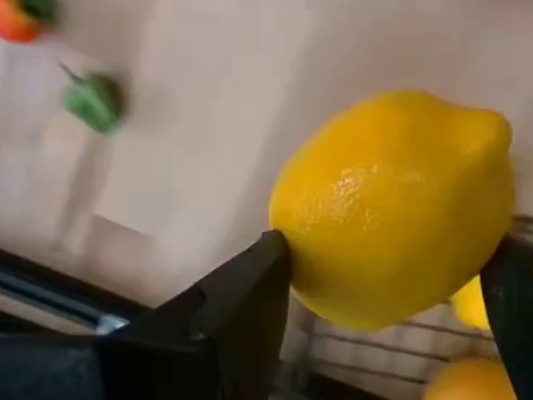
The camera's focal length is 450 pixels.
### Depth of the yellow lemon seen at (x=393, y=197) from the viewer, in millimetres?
~84 millimetres

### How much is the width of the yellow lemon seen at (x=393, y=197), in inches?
~1.9 inches

